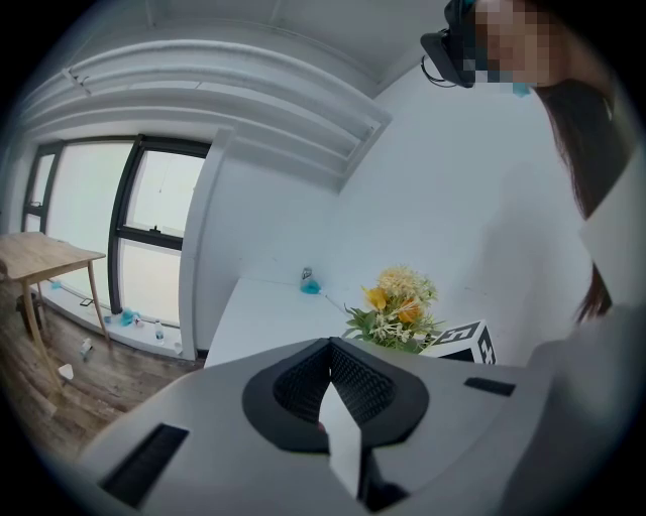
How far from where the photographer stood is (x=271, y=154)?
870mm

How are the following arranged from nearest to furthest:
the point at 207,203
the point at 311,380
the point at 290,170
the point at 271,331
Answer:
the point at 311,380 < the point at 271,331 < the point at 207,203 < the point at 290,170

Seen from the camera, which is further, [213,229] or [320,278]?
[320,278]

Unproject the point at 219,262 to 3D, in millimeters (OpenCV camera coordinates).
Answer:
(-674, 20, 870)

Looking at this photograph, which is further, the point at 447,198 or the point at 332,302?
the point at 332,302

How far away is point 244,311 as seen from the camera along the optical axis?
0.564m

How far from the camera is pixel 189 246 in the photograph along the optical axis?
749 millimetres

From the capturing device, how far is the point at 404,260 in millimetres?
549

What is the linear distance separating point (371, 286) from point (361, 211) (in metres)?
0.431

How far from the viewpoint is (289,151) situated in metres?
0.910

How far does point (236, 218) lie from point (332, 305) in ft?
2.655

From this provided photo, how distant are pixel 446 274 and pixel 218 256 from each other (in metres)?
1.153

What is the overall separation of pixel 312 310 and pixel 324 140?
1176 mm

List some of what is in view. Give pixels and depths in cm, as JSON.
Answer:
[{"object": "flowers", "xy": [395, 308], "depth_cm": 18.0}]

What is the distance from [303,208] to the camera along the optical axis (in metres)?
1.023

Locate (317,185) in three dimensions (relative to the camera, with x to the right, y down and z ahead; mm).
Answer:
(-49, -531, 1032)

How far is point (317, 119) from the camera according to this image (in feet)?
2.611

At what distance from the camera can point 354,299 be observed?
2.491 ft
